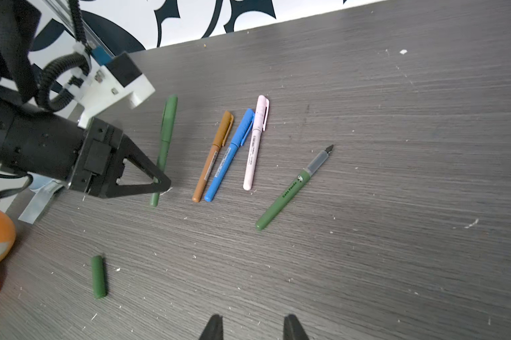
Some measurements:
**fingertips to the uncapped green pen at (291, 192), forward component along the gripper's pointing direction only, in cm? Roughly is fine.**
I'd say 16 cm.

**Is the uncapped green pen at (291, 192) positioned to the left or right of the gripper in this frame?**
Hmm, right.

